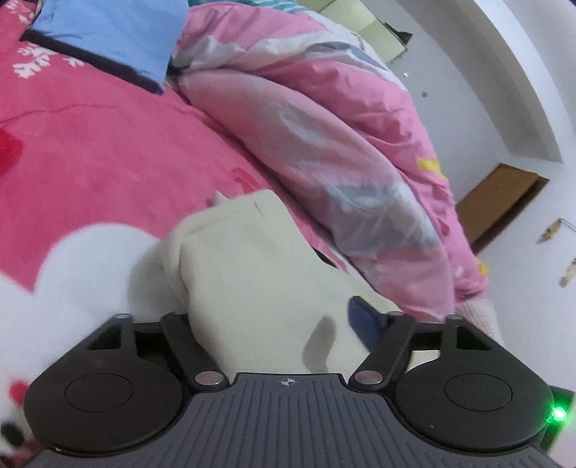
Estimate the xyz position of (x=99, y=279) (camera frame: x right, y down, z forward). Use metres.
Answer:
(-0.084, 0.018, 0.098)

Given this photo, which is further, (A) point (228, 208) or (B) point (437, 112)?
(B) point (437, 112)

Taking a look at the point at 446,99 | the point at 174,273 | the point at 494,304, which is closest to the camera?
the point at 174,273

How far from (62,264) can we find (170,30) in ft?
1.38

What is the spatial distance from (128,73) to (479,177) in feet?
9.63

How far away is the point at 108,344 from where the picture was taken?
0.246 feet

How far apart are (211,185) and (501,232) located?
2269 mm

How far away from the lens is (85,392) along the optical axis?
0.146 ft

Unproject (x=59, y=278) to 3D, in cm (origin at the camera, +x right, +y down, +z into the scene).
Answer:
(-9.4, 1.6, 8.0)

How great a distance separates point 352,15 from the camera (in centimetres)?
152.0

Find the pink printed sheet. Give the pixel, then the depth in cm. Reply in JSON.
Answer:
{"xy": [90, 162], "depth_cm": 13.0}

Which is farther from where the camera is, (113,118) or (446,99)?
(446,99)

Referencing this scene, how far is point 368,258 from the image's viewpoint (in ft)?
1.53

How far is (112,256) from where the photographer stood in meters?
0.11

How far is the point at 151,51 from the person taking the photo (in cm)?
28.7

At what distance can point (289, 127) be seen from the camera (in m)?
0.38

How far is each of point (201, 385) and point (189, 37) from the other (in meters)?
0.50

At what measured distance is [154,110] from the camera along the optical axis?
254 millimetres

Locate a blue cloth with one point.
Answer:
[107,32]
